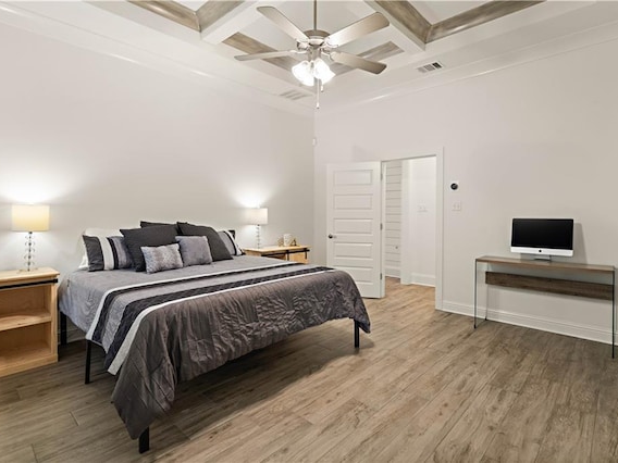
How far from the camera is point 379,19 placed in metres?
2.35

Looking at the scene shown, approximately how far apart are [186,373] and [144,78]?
3338 mm

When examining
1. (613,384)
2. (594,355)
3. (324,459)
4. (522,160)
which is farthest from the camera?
(522,160)

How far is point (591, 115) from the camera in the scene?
3.50m

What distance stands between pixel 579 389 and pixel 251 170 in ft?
14.0

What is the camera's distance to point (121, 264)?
3.24m

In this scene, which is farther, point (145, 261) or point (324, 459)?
point (145, 261)

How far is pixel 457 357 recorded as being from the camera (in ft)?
10.1

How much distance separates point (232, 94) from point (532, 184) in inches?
152

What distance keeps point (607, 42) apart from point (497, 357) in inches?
125

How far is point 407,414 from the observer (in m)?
2.20

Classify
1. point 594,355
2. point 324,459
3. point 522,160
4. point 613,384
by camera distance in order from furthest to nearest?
point 522,160, point 594,355, point 613,384, point 324,459

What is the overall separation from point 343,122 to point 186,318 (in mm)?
4432

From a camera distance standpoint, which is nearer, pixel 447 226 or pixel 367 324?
pixel 367 324

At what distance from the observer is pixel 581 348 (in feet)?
10.9

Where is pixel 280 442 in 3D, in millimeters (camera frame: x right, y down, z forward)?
(-159, 1161, 1915)

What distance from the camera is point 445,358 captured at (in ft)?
10.0

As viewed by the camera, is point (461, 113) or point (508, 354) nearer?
point (508, 354)

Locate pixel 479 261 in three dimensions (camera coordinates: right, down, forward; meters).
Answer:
(1.91, 0.34, 3.96)

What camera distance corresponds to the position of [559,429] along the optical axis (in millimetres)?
2061

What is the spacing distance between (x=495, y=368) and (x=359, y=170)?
3.21m

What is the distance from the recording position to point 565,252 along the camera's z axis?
3.52m

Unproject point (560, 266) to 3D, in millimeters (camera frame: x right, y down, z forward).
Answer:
(2423, 340, 3405)
